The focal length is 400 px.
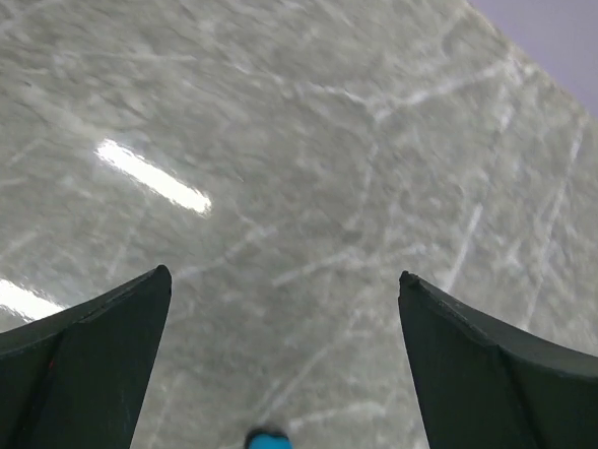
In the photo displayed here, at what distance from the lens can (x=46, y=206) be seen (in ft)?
0.958

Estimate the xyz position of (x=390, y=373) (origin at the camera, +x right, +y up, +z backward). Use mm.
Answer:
(88, -142, -376)

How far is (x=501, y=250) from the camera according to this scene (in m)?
0.413

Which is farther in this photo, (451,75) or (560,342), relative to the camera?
(560,342)

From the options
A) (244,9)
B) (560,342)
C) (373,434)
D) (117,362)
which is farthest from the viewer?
(560,342)

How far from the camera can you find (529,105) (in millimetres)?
422

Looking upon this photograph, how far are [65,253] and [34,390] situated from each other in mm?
255

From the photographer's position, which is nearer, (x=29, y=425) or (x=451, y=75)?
(x=29, y=425)

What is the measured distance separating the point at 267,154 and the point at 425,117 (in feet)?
0.532

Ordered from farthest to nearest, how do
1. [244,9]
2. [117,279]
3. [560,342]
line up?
[560,342] > [244,9] > [117,279]

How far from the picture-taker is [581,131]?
444mm

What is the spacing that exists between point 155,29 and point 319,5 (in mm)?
142

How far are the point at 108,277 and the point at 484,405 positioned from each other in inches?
11.39

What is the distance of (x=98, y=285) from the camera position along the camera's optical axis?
0.302 meters

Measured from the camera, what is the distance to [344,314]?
362 millimetres

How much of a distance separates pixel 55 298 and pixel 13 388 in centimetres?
26.4

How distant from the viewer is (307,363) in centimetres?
35.2

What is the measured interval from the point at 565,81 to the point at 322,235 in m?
0.319

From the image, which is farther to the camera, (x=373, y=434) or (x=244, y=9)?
(x=373, y=434)

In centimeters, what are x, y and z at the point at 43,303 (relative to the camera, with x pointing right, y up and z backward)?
(-19.0, -5.9, -29.1)

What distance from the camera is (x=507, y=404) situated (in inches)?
2.98

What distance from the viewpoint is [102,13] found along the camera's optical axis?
0.990ft

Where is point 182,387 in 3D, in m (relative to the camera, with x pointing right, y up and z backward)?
(-0.095, -0.133, -0.321)
